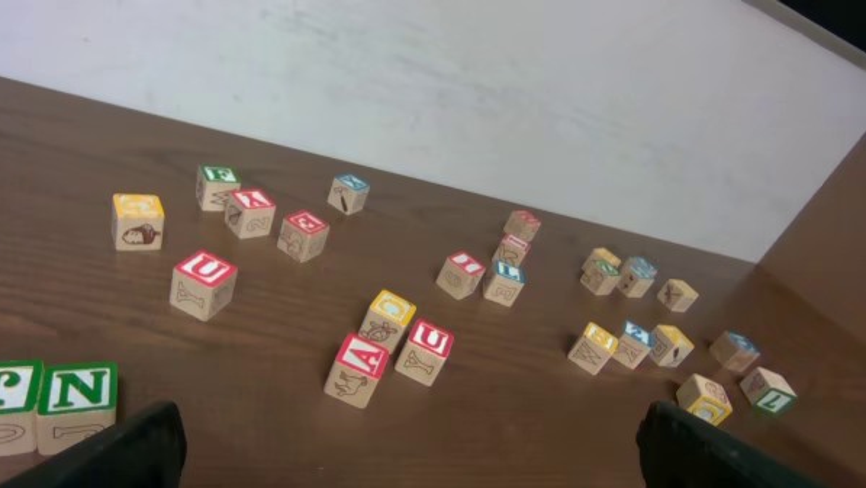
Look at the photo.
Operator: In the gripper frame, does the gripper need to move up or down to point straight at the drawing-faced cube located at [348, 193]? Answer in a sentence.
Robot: In the tool frame, the vertical direction toward the drawing-faced cube located at [348, 193] is down.
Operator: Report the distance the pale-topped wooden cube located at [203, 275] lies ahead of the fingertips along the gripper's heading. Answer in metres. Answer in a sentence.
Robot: Projected onto the approach axis, the distance from the fingertips to the pale-topped wooden cube located at [203, 275] comes to 0.200 metres.
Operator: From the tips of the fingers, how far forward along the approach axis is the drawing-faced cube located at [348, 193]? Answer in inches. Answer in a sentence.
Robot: Measured along the approach axis, the fingertips are short of the drawing-faced cube located at [348, 193] by 16.0 inches.
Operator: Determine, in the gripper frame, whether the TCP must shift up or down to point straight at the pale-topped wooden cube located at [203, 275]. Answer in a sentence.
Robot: In the gripper's own frame, pointing straight at the pale-topped wooden cube located at [203, 275] requires the gripper to move down.
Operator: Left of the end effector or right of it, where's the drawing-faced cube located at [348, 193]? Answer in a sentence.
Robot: With respect to the fingers, the drawing-faced cube located at [348, 193] is located on the left.
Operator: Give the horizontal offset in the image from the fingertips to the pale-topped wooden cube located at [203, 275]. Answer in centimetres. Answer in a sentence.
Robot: The horizontal offset in the image from the tool tip to the pale-topped wooden cube located at [203, 275] is 13.2 centimetres to the left.
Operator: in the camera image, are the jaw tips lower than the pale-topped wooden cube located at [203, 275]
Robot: Yes.
